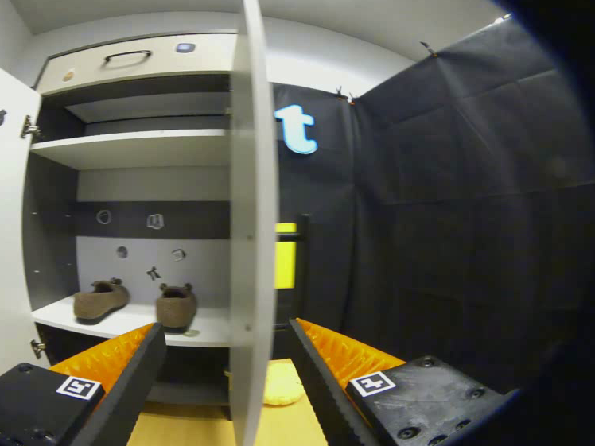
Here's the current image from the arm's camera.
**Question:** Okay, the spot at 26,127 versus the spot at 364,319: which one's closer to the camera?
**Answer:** spot at 26,127

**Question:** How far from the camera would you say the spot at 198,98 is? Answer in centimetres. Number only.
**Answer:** 54.2

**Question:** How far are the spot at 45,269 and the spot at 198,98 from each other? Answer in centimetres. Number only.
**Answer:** 64.4

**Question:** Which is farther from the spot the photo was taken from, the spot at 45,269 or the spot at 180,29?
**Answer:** spot at 180,29

